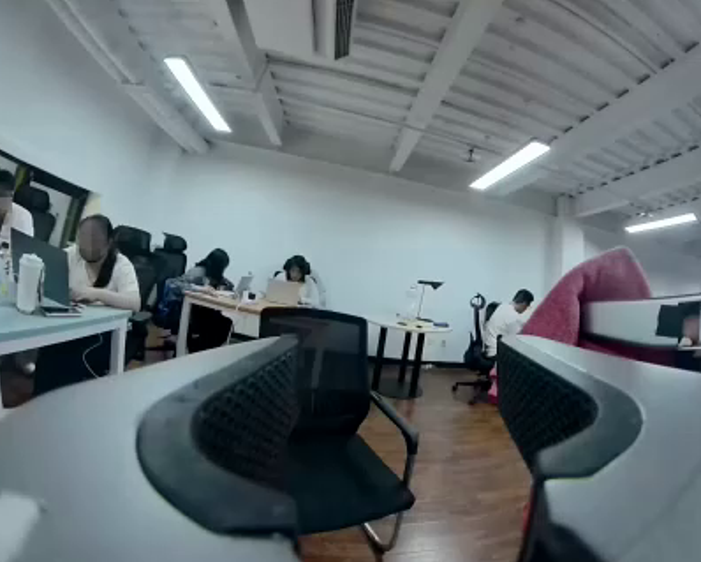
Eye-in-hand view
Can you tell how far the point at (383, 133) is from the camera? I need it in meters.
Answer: It's 2.913m away.
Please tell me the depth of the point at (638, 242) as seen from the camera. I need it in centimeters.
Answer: 359.0cm.
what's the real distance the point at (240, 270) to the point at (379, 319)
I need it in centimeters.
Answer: It's about 191.3cm.
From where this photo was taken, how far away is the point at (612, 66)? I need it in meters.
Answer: Around 0.931m.
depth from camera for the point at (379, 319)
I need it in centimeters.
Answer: Looks like 268.0cm.
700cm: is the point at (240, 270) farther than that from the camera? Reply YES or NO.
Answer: NO
